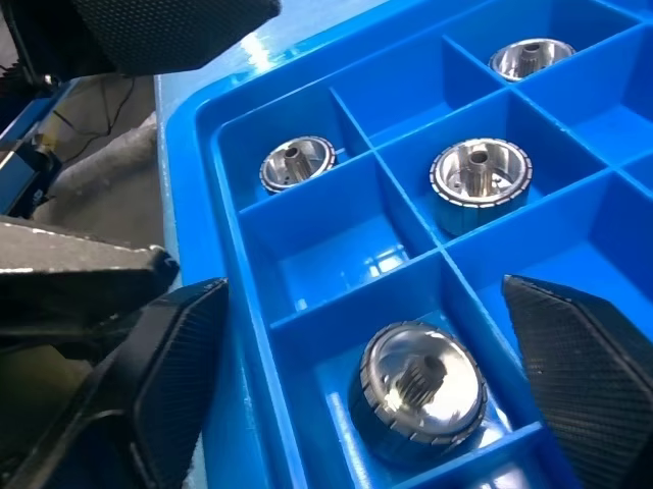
At what distance from the camera does the spot at pixel (530,70) appear? Roughly is fine. Answer: 17 centimeters.
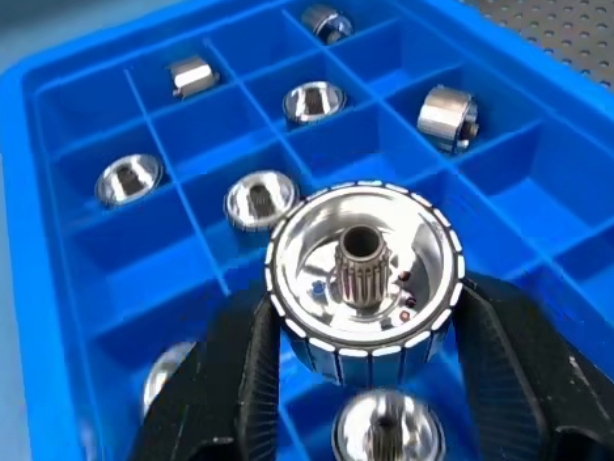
At what distance from the camera does the metal roller at pixel (364,283) appear? Roughly is fine. Answer: 10 centimeters.
